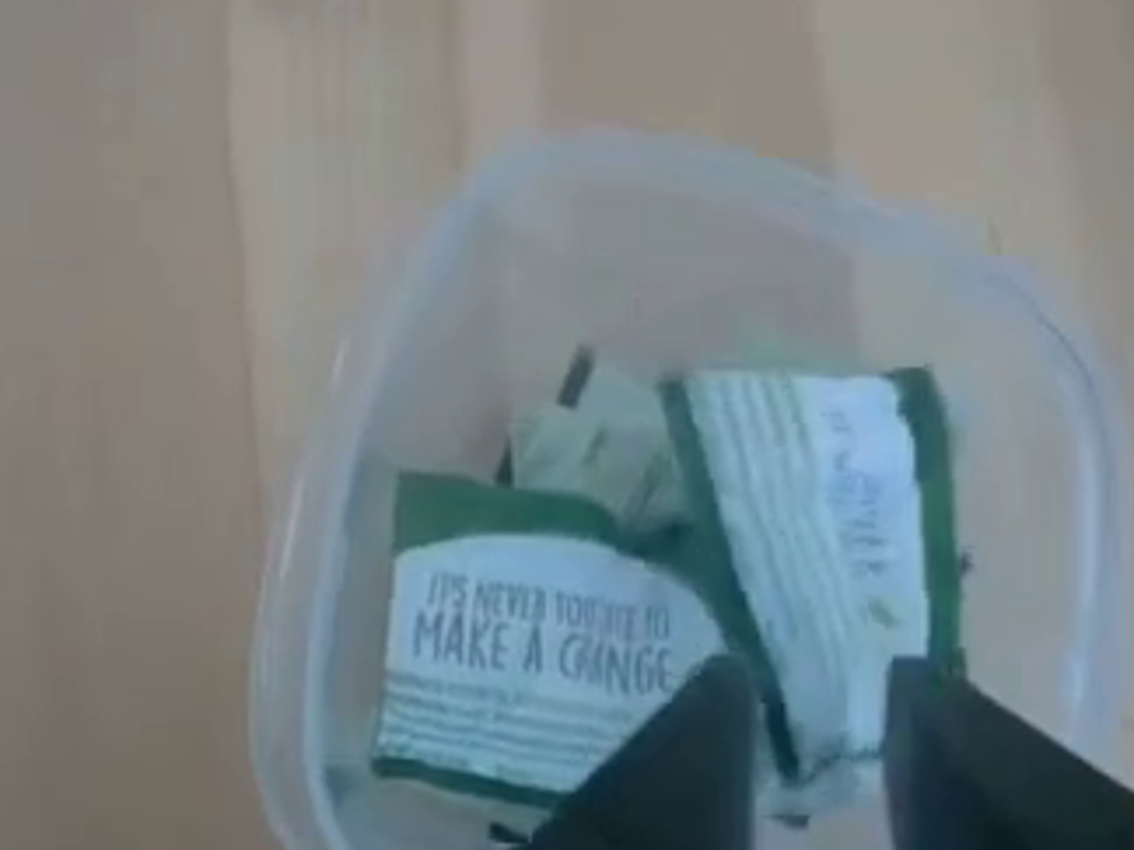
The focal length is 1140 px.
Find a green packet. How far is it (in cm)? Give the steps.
Location: (554, 631)
Edges: (519, 803), (572, 497)
Apparent span = √((572 − 519)² + (803 − 497)²) = 311 px
True span ≈ 3.6 cm
Distance = focal length × true span ÷ apparent span = 1140 × 3.6 ÷ 311 = 13.2 cm
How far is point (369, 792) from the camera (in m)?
0.140
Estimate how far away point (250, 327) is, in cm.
14.7
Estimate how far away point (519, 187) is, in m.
0.158
